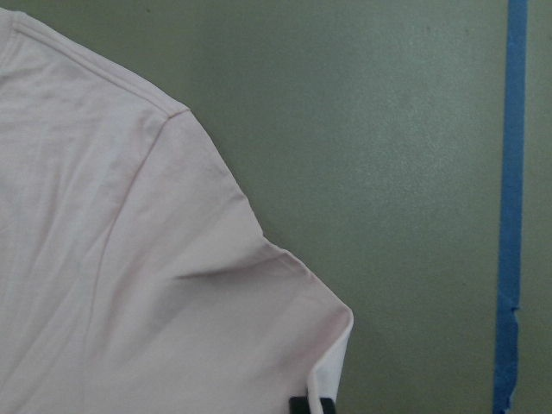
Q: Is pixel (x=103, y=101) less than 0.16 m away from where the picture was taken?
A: no
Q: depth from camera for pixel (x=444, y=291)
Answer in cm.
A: 19.1 cm
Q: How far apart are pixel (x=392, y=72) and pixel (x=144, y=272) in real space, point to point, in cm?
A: 17.3 cm
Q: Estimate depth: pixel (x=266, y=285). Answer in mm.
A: 200 mm
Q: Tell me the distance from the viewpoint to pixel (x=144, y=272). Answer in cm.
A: 20.7 cm
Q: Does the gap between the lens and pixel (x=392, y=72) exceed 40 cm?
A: no
